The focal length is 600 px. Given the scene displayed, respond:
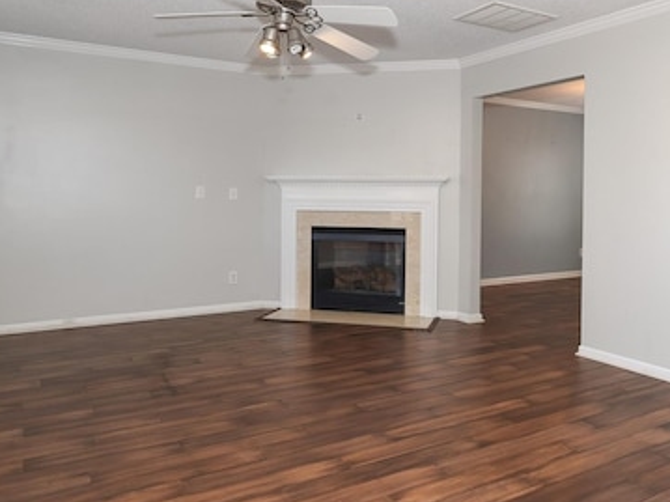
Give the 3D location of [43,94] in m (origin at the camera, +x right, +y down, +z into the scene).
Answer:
(-2.45, -1.35, 5.35)

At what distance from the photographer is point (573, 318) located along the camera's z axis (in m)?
5.76

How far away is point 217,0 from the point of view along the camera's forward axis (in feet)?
13.1

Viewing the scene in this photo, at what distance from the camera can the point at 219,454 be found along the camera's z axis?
2958 millimetres

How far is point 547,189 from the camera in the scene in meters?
8.12

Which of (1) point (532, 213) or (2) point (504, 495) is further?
(1) point (532, 213)

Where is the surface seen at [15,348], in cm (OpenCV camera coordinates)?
(-239, 71, 497)

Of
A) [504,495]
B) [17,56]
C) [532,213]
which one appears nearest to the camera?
[504,495]

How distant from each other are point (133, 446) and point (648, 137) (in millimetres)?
3562

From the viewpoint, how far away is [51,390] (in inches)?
156

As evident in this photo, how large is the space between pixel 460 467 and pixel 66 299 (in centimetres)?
413

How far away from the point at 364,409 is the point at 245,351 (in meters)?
1.52

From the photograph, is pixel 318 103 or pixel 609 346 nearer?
pixel 609 346

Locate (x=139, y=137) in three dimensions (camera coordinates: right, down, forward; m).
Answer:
(-1.78, -1.06, 5.73)

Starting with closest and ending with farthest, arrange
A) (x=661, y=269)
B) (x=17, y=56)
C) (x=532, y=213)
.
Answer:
1. (x=661, y=269)
2. (x=17, y=56)
3. (x=532, y=213)

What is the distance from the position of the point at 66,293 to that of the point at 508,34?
4358 mm

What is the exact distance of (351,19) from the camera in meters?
2.95

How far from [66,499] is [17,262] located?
3353 millimetres

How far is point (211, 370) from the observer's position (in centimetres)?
428

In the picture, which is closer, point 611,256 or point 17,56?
point 611,256

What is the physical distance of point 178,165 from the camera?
19.3 ft

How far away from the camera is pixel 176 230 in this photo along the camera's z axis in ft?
19.5

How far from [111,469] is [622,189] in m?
3.49
